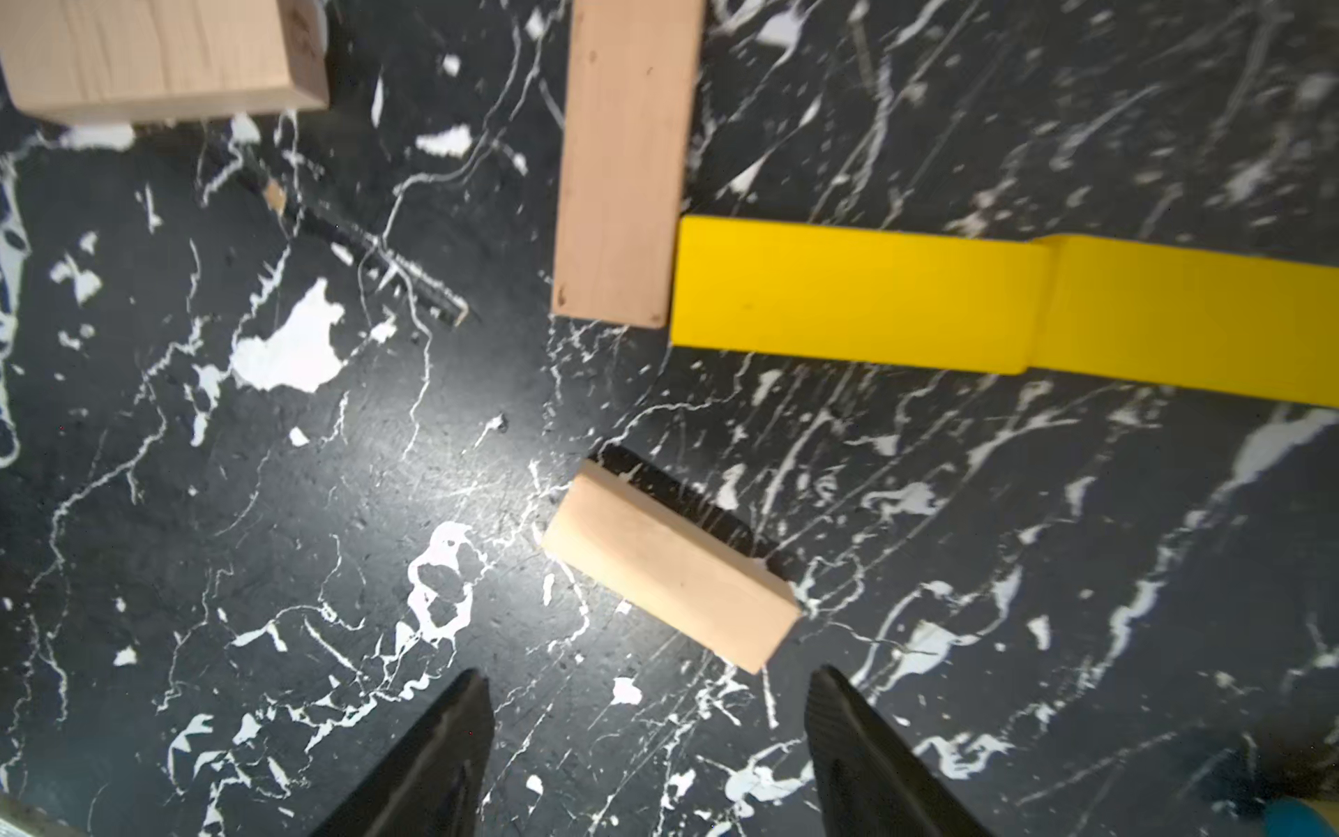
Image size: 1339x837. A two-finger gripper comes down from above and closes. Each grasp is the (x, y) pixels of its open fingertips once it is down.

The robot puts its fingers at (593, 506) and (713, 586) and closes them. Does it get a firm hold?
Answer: No

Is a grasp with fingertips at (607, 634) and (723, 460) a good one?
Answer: Yes

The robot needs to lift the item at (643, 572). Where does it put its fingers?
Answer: [[633, 619], [714, 491]]

